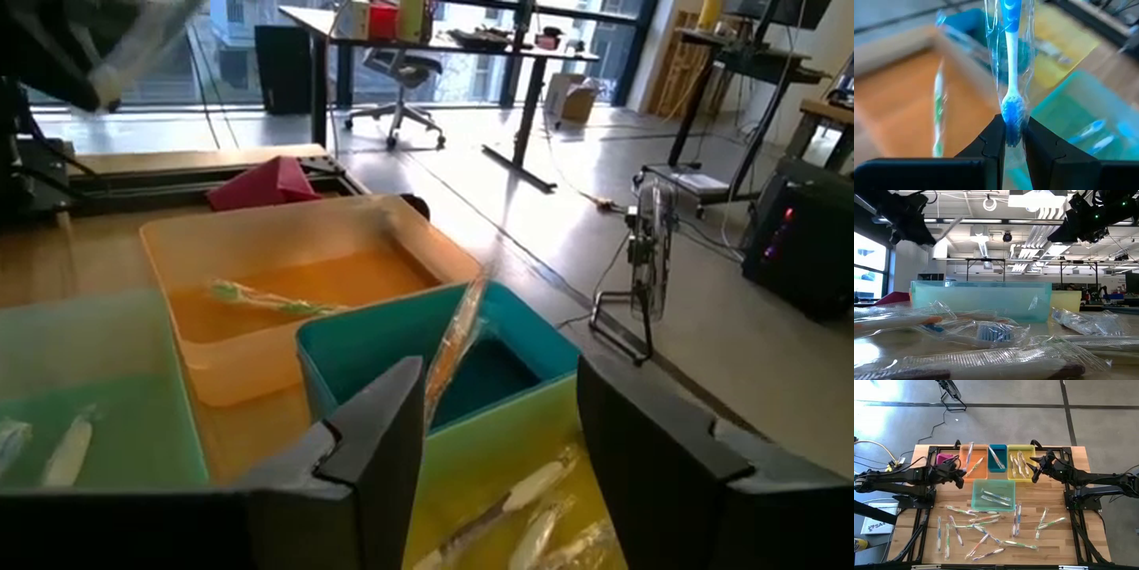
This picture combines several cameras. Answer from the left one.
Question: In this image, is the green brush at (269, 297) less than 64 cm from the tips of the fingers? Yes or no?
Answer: Yes

